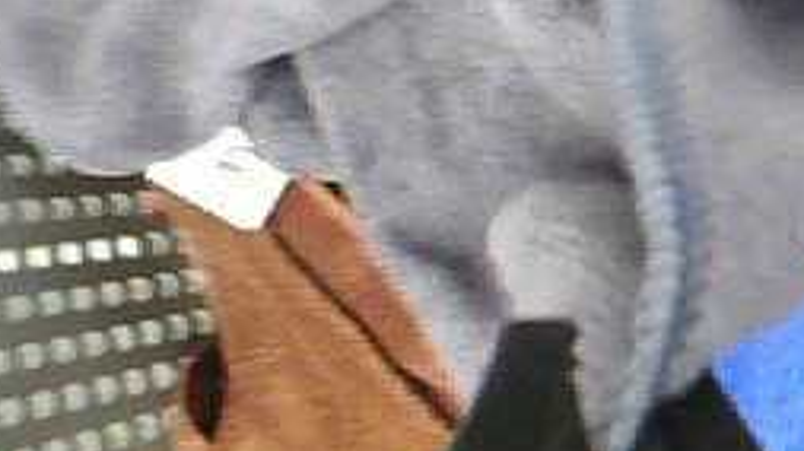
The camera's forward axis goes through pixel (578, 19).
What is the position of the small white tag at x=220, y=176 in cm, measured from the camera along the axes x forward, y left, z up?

[33.7, 7.7, -3.4]

